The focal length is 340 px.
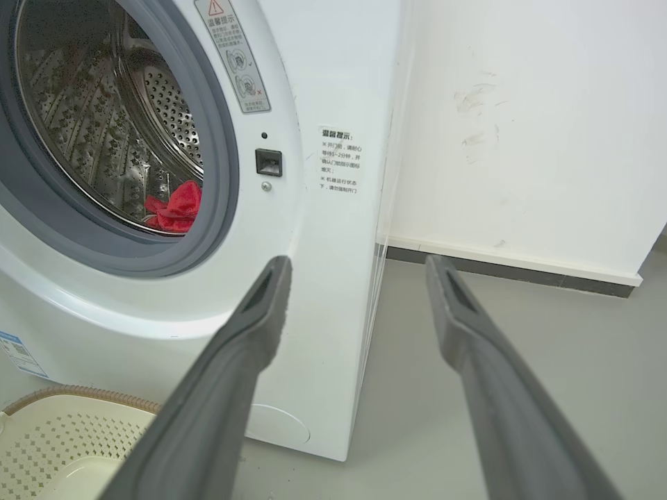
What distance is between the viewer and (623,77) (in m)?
0.62

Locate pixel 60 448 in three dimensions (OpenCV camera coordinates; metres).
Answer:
(-0.401, 0.292, 0.505)

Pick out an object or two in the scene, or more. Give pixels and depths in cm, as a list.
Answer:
- blue-edged sticker (15, 351): 58.0 cm

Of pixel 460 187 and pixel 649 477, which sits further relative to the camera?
pixel 460 187

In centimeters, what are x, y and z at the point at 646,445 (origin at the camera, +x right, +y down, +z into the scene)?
(55.5, 34.9, 55.1)

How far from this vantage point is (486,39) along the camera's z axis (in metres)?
0.66

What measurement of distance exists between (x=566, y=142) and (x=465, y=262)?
386mm

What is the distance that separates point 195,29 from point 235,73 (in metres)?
0.04

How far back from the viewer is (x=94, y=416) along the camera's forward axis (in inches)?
19.25

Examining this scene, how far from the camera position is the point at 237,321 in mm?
87

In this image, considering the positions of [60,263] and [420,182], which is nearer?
[60,263]

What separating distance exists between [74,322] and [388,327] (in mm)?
580

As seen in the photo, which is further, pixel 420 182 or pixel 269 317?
pixel 420 182

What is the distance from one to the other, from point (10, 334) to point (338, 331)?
0.55 meters

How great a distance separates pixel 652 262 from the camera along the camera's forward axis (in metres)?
1.02

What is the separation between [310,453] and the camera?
0.53m

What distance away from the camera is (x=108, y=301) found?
0.46 m

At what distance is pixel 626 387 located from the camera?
0.65 m
